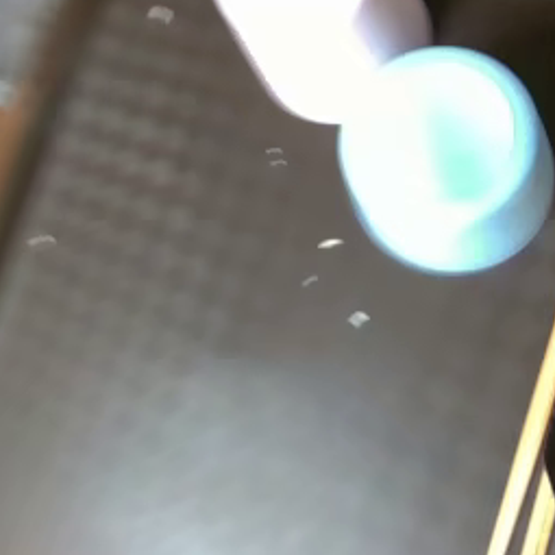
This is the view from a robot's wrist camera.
**Question:** What's the depth of the light-blue cup in this frame, in centimeters? Number only.
**Answer:** 20.5

**Question:** Does the light-blue cup measure wider than 8 cm across? Return a boolean.
**Answer:** false

